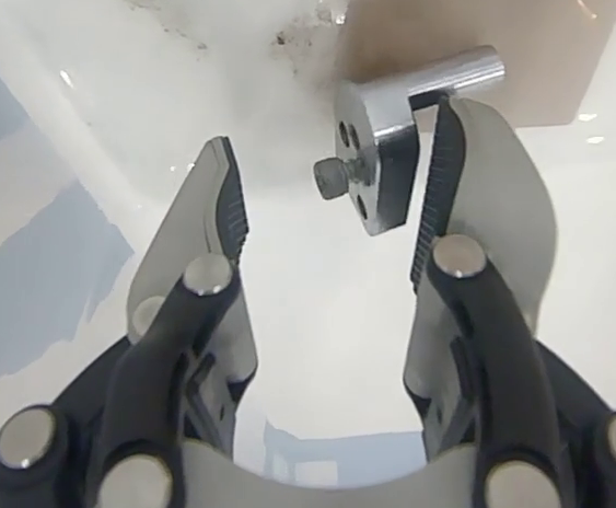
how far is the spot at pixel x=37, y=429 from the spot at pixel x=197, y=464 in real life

Around 2.4 cm

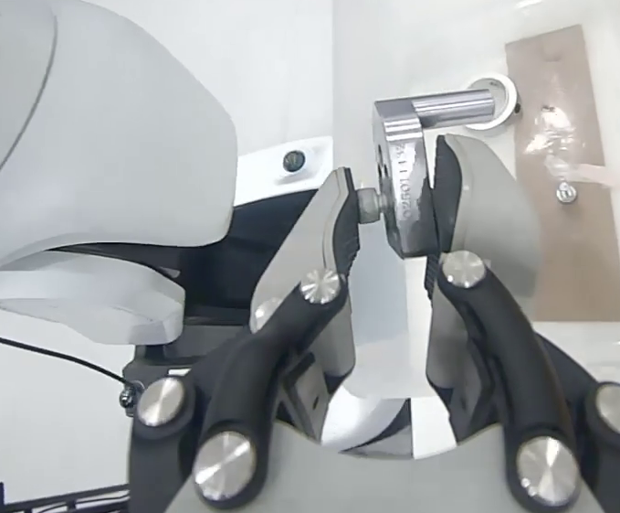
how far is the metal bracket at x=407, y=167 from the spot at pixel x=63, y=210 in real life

Around 26.0 cm

